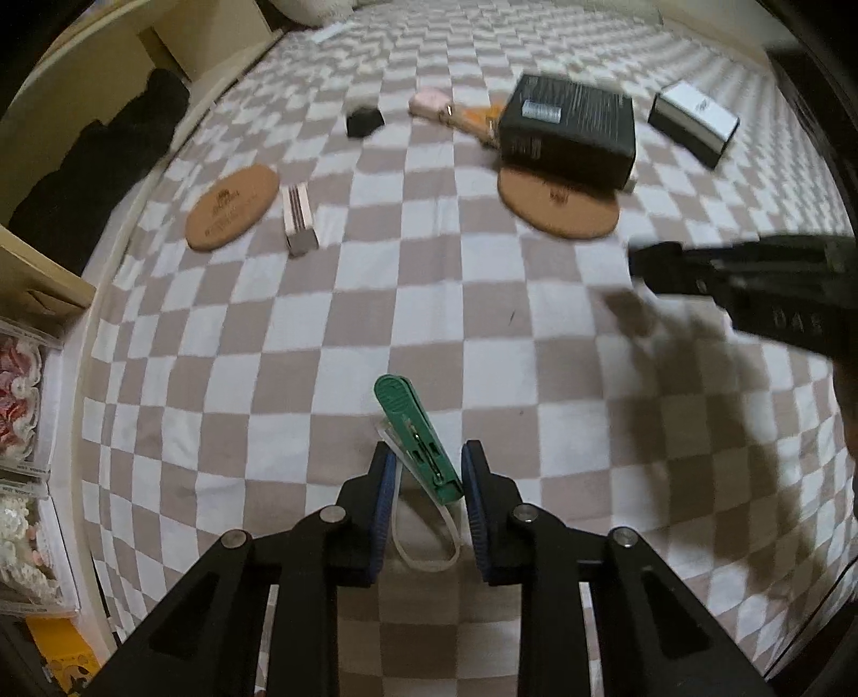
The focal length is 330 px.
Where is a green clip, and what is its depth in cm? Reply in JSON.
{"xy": [394, 393], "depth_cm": 12.5}
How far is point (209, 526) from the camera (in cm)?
14.9
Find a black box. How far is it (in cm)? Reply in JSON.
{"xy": [561, 126], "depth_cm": 16.7}
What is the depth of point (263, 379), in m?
0.176
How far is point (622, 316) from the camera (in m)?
0.176
